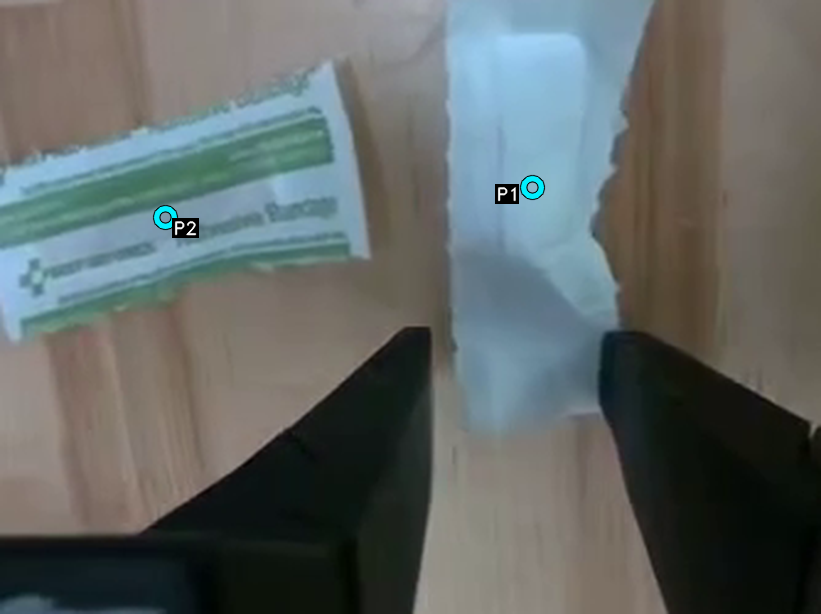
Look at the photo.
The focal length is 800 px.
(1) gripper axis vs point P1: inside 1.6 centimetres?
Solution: no
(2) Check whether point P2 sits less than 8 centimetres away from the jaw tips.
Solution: yes
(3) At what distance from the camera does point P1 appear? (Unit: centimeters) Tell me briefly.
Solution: Point P1 appears at a camera distance of 10.0 centimetres.
